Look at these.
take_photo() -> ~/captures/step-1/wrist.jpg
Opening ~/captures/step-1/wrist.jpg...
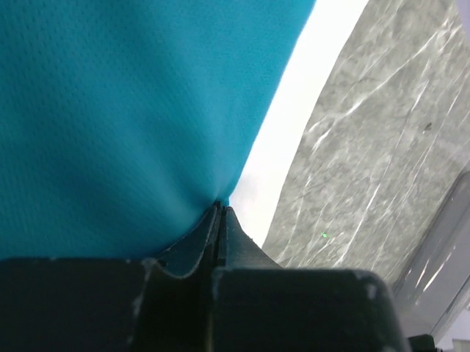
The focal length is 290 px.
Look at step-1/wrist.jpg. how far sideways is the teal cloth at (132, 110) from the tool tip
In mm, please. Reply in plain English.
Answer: My estimate is 29 mm to the left.
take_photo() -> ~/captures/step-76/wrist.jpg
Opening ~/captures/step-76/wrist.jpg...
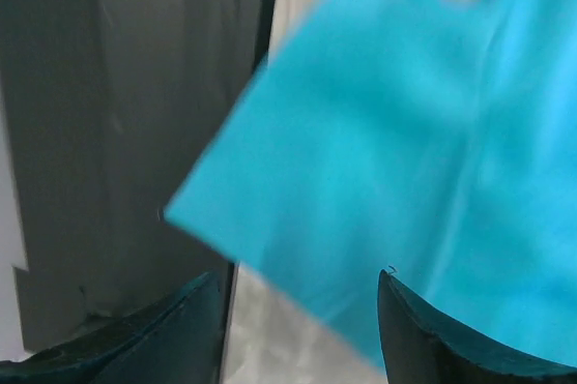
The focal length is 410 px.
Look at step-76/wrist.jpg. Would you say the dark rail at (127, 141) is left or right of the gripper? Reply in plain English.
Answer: I'd say left.
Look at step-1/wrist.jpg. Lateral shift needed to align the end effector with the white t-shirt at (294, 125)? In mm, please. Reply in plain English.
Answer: 40 mm to the right, approximately.
